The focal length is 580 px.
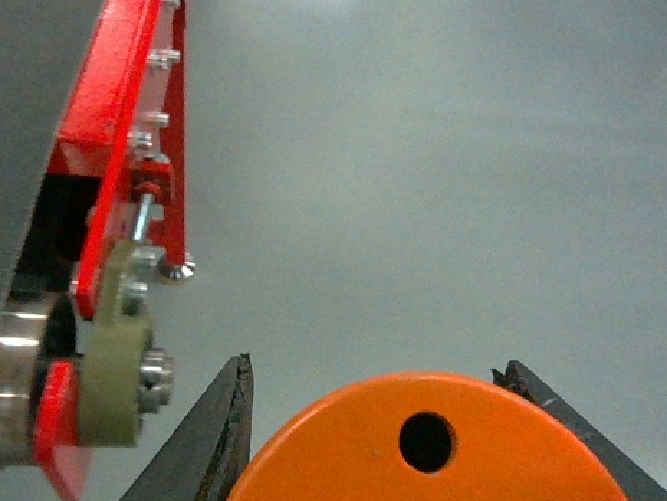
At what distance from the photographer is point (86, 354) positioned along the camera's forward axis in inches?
10.37

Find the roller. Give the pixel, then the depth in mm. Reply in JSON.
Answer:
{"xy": [22, 373], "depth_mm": 246}

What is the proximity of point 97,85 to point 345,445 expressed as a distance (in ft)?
1.132

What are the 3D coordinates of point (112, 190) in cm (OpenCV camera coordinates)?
(-11.9, -3.2, 30.1)

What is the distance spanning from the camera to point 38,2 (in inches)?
15.42

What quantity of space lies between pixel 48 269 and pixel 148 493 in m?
0.268

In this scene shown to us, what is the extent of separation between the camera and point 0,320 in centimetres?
25.2

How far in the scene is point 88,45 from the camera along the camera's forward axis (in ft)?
1.210

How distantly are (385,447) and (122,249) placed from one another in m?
0.268

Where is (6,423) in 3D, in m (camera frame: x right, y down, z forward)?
(-0.143, 0.076, 0.245)

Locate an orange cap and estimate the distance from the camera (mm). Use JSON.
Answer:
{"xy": [446, 475], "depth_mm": 64}

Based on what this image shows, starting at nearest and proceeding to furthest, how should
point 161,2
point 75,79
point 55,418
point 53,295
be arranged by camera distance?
point 55,418 < point 53,295 < point 75,79 < point 161,2

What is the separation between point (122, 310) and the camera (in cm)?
29.0

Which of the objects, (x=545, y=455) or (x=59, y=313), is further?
(x=59, y=313)

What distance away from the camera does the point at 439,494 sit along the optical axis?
0.207 ft

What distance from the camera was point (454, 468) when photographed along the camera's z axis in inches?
2.53

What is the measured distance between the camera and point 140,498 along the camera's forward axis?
67 millimetres

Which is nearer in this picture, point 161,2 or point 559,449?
point 559,449
